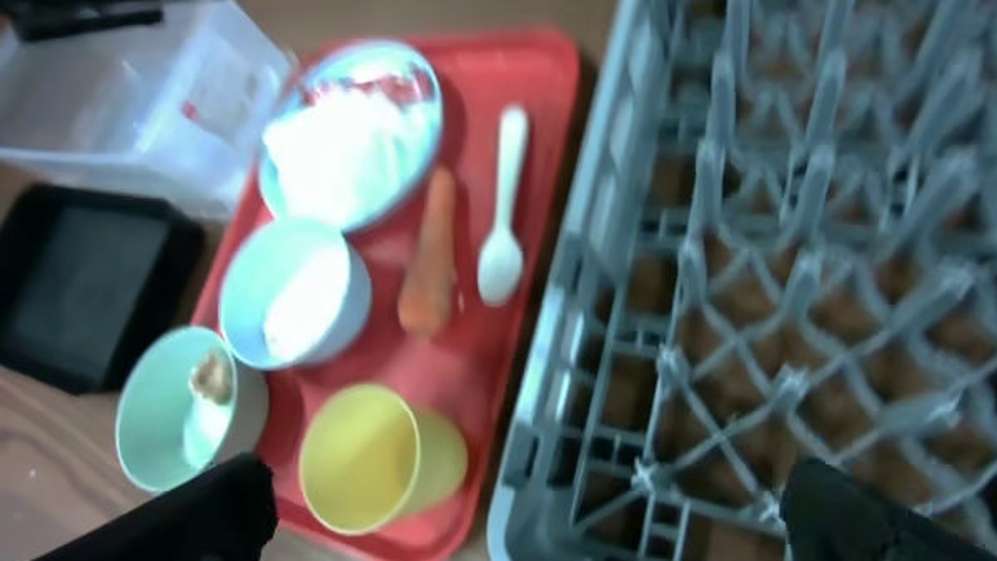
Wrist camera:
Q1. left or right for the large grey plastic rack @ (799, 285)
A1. Right!

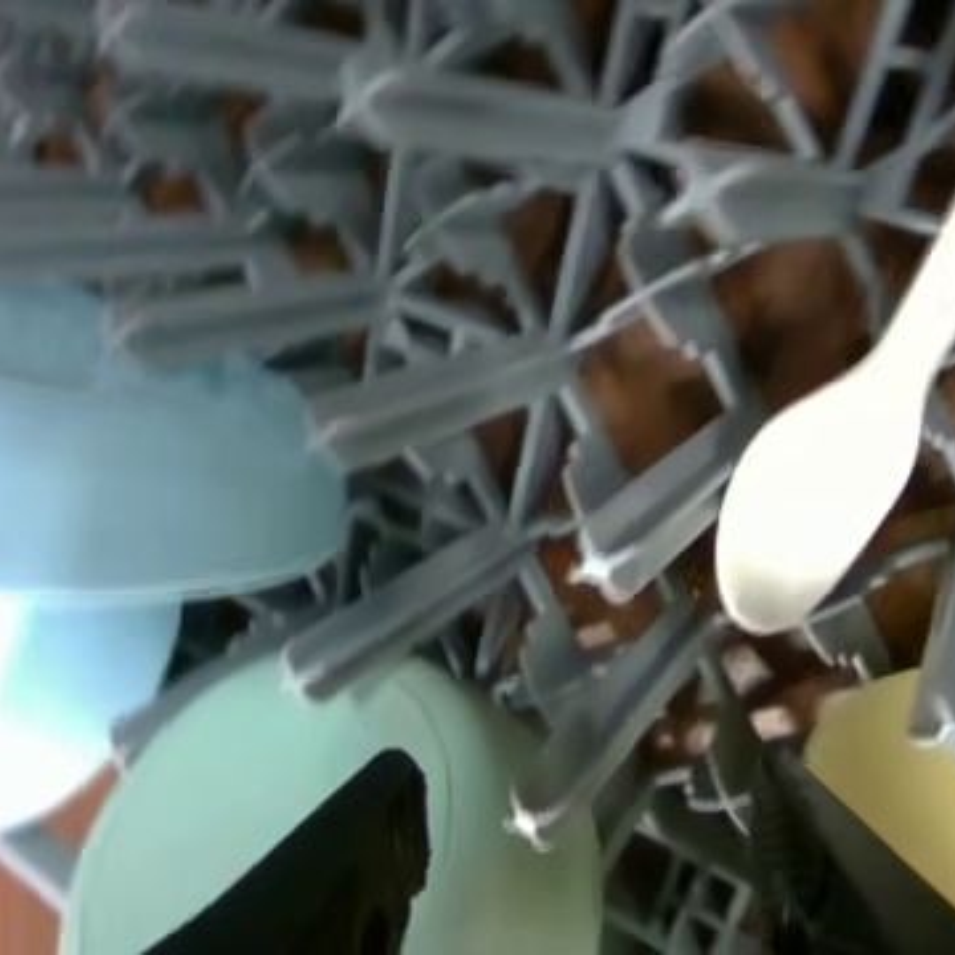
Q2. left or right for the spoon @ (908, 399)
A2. Right!

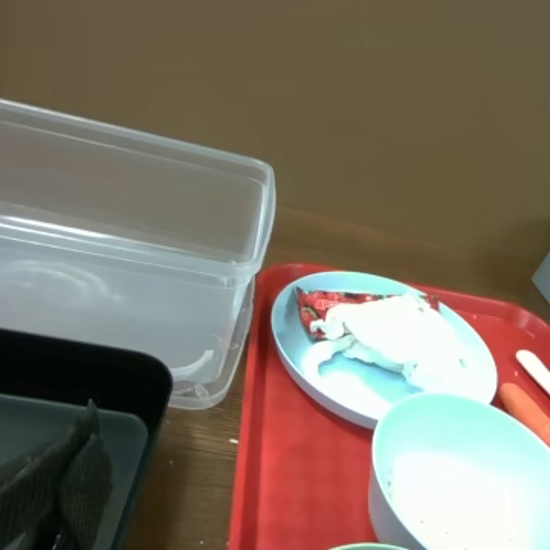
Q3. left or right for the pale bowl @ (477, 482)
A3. Right!

